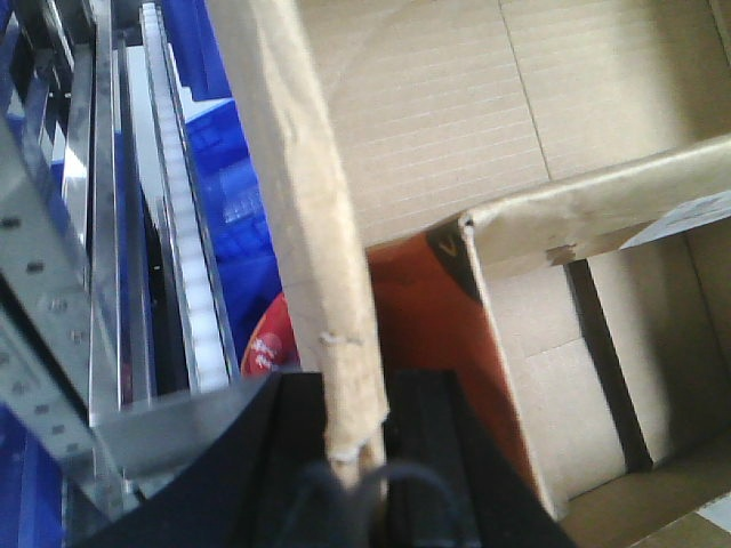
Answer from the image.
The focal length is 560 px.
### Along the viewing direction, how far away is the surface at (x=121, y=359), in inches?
17.8 in.

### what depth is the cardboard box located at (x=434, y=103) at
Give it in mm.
297 mm.

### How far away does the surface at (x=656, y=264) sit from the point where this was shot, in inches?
12.5 in.

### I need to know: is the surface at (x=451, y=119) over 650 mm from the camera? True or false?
False.

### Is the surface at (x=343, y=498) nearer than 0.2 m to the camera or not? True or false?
True.

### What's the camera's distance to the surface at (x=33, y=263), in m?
0.386 m.

